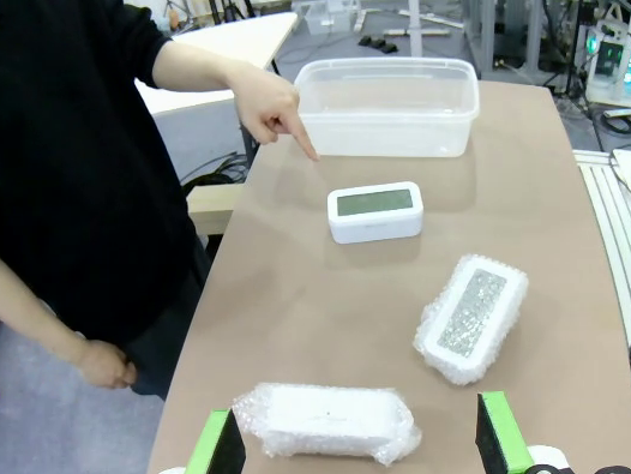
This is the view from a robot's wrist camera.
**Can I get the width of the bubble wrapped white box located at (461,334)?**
0.091m

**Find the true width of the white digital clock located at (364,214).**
0.080m

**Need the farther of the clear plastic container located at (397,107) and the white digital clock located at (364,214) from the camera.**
the clear plastic container

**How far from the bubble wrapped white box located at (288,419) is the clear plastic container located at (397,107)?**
0.665m

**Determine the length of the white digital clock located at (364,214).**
0.132m

